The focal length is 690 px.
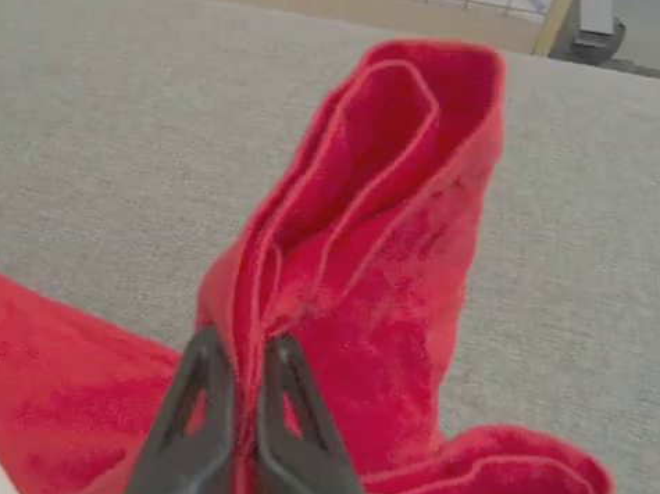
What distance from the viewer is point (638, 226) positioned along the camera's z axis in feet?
1.106

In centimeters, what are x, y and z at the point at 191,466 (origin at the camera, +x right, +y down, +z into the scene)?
(-1.6, 2.5, 7.5)

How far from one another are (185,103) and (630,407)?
24.7 cm

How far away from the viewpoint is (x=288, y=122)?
1.170 feet

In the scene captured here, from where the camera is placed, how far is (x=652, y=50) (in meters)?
1.021

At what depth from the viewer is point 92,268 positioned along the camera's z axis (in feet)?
0.946

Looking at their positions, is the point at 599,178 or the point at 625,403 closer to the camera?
the point at 625,403

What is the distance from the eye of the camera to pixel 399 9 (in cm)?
94.7

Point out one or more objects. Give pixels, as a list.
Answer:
- red fabric (368, 188)

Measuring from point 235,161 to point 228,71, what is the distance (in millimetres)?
71

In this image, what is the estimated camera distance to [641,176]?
359mm

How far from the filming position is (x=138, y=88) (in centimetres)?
36.3

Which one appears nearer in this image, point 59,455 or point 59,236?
point 59,455

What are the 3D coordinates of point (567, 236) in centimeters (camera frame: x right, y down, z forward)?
(10.4, -0.4, 32.8)

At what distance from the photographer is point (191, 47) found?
0.392 meters

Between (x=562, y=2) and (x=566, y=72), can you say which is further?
(x=562, y=2)

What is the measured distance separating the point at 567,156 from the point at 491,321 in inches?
4.45

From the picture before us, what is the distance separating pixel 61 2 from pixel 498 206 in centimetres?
28.8
